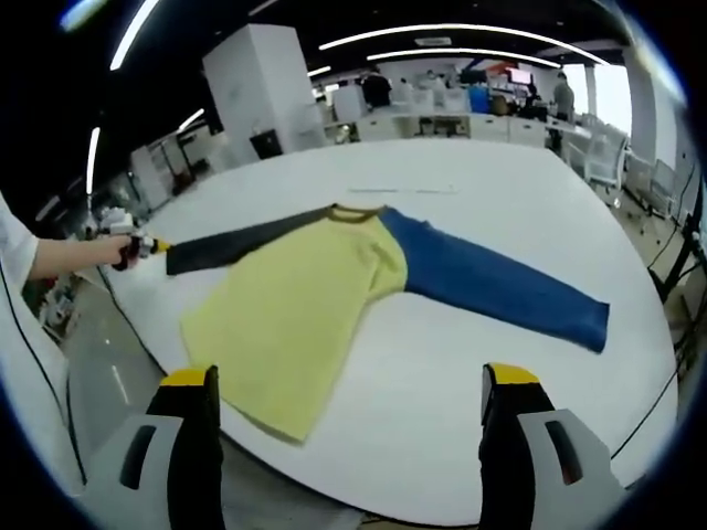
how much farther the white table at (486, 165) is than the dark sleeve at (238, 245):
0.087 metres
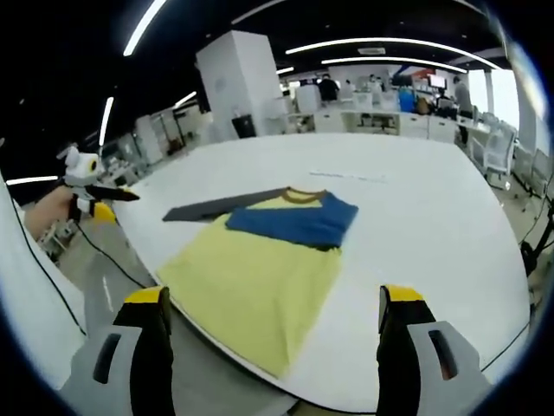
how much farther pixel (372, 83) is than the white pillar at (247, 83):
1.639 metres
